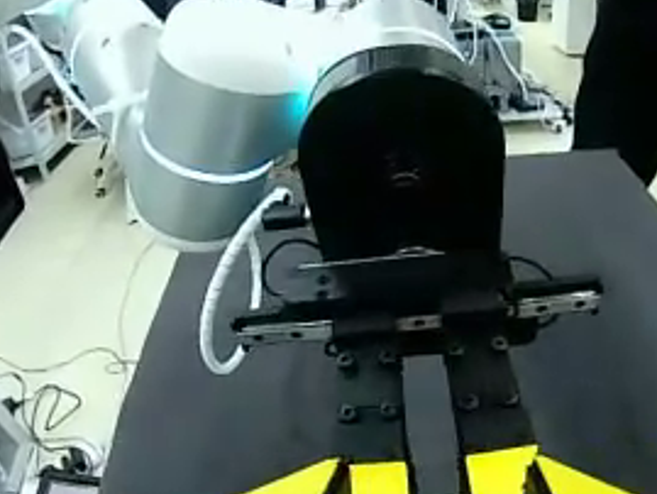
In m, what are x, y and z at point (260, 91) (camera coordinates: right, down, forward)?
(-0.043, -0.091, 0.298)

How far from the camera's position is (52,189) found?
10.530 feet

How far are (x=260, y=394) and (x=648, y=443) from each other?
1.194ft

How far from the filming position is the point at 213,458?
1.457ft

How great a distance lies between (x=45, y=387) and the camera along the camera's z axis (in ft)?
5.616

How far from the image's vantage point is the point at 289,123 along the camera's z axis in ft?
1.024

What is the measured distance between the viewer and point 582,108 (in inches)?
35.96

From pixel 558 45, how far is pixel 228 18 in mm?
4204

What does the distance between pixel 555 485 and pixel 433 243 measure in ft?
0.337

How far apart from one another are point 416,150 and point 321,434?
0.353m

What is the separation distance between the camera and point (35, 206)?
3068 mm

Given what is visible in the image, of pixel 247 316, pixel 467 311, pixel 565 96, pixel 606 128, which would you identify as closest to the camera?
pixel 467 311

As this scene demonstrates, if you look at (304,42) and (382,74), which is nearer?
(382,74)

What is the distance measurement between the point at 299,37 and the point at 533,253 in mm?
399

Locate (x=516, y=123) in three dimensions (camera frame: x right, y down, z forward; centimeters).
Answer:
(98.0, -67.7, 258.6)

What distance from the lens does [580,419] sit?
388 mm

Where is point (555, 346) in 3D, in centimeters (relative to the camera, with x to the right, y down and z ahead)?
(21.8, 9.7, 46.1)

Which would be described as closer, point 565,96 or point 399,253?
point 399,253

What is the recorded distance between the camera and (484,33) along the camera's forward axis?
2335 millimetres

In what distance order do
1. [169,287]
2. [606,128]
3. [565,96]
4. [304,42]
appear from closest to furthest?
[304,42], [169,287], [606,128], [565,96]

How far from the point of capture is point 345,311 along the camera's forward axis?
0.176m

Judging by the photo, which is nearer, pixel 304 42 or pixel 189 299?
pixel 304 42

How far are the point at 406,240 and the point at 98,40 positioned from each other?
1.313 feet
